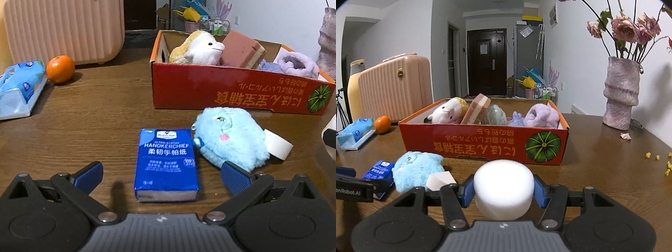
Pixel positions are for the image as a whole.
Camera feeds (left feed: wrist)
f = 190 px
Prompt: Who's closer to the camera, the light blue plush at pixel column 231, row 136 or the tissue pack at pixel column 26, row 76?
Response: The light blue plush.

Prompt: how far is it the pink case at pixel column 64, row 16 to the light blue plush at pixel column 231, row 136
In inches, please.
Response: Approx. 15.4 in.

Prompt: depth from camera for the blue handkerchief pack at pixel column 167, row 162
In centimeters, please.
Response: Approx. 15.9 cm.

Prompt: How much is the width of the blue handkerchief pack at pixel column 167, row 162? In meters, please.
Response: Approx. 0.052 m.

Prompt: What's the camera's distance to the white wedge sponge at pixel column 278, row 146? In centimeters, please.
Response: Approx. 17.0 cm.

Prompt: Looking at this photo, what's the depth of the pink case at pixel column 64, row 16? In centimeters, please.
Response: Approx. 31.5 cm.

